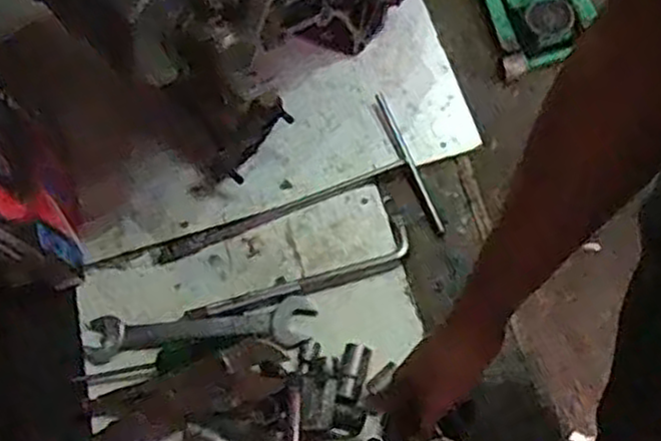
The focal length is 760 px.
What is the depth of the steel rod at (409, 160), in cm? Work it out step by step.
Edges: (375, 96), (443, 237)
True span across the view ≈ 18.6 cm
Span in the image = sqrt((443 - 375)^2 + (237 - 96)^2) = 157 px
Depth = focal length * true span / span in the image = 760 * 18.6 / 157 = 90.0 cm
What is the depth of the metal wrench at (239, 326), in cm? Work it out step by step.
Edges: (91, 335), (318, 314)
True span across the view ≈ 24.9 cm
Span in the image = sqrt((318 - 91)^2 + (335 - 314)^2) = 228 px
Depth = focal length * true span / span in the image = 760 * 24.9 / 228 = 83.0 cm
